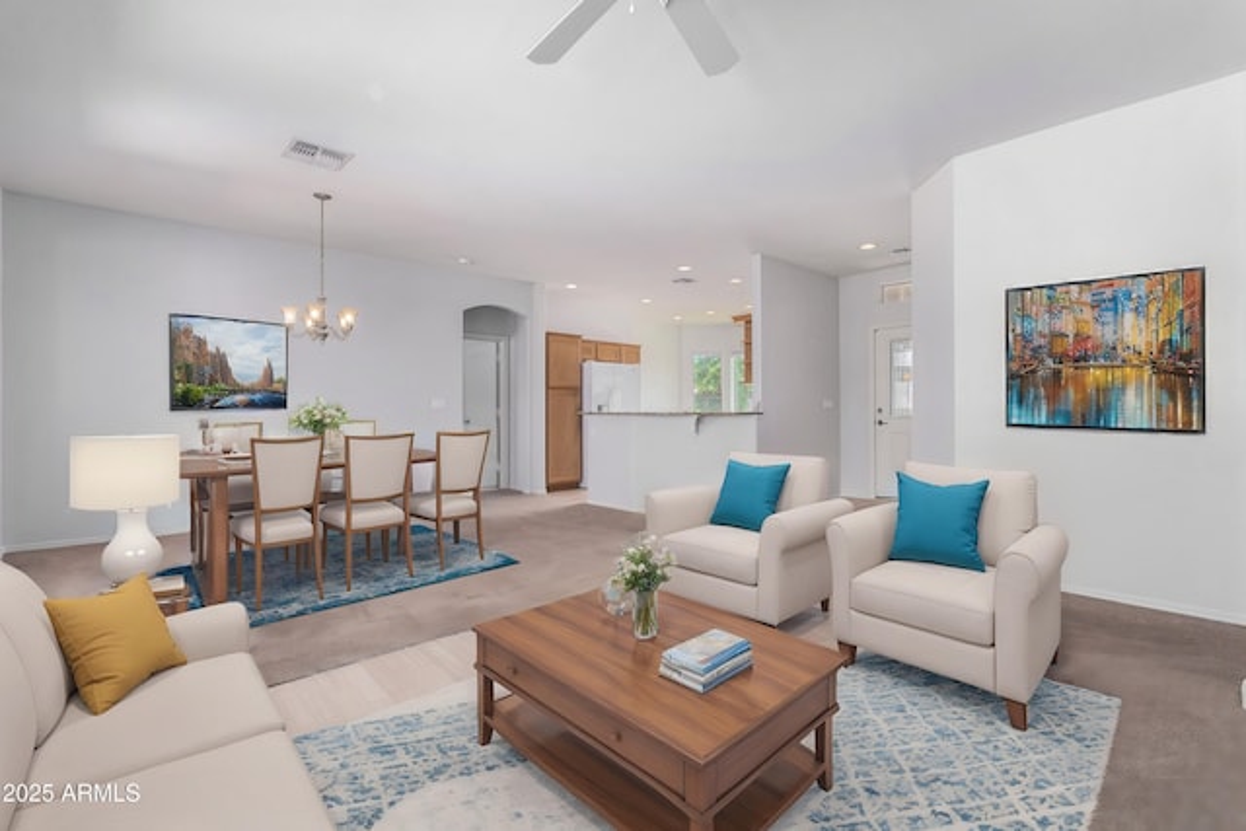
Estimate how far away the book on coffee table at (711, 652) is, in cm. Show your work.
Endpoints: (673, 668), (742, 637)
Physical size ≈ 22.2 cm
Size in pixels = sqrt((742 - 673)^2 + (668 - 637)^2) = 76 px
Focal length ≈ 620 px
Distance from the camera = focal length * physical size / size in pixels = 620 * 22.2 / 76 = 181.1 cm
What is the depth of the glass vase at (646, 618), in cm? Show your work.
Endpoints: (644, 591), (646, 641)
Physical size ≈ 16.5 cm
Size in pixels = sqrt((646 - 644)^2 + (641 - 591)^2) = 50 px
Distance from the camera = focal length * physical size / size in pixels = 620 * 16.5 / 50 = 204.6 cm
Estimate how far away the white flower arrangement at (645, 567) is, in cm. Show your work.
Endpoints: (615, 563), (673, 563)
Physical size ≈ 18.3 cm
Size in pixels = 673 - 615 = 58 px
Distance from the camera = focal length * physical size / size in pixels = 620 * 18.3 / 58 = 195.6 cm
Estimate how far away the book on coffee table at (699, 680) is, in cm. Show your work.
Endpoints: (658, 673), (752, 663)
Physical size ≈ 26.8 cm
Size in pixels = sqrt((752 - 658)^2 + (673 - 663)^2) = 95 px
Distance from the camera = focal length * physical size / size in pixels = 620 * 26.8 / 95 = 174.9 cm
